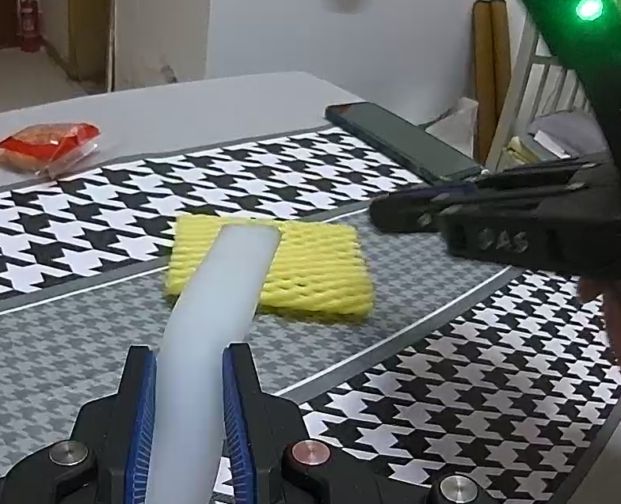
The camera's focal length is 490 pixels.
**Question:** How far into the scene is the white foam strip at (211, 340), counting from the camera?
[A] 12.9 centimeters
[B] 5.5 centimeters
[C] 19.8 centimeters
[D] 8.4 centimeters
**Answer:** A

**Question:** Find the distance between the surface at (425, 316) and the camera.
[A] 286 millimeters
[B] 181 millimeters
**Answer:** A

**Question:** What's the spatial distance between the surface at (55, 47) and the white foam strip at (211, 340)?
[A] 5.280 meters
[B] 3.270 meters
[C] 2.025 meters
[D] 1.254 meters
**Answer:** B

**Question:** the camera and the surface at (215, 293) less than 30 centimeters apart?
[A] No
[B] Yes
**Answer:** B

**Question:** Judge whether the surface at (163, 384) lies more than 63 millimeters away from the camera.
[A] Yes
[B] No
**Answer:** A

